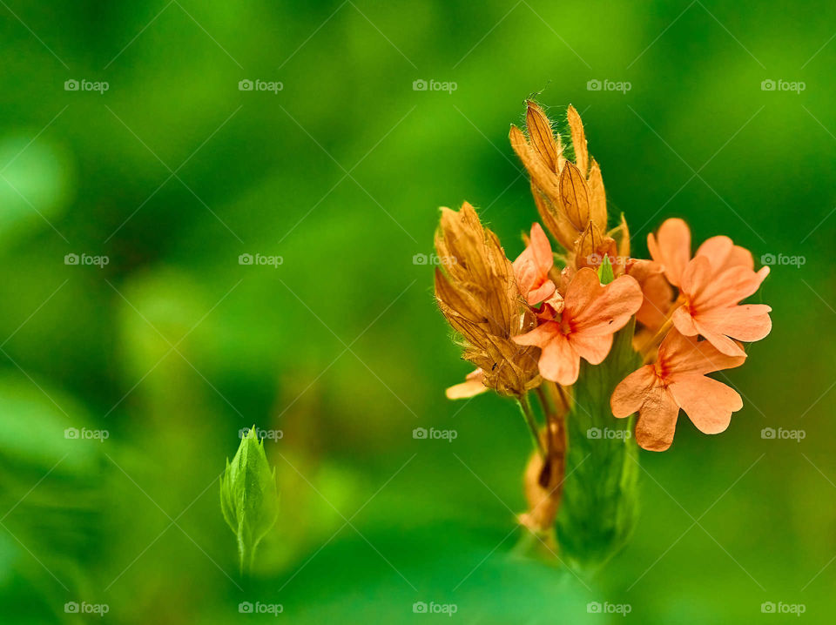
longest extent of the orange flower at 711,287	32 millimetres
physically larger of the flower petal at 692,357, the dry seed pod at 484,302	the dry seed pod
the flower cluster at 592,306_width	73 millimetres
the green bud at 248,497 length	32 millimetres
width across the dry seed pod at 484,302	16 millimetres
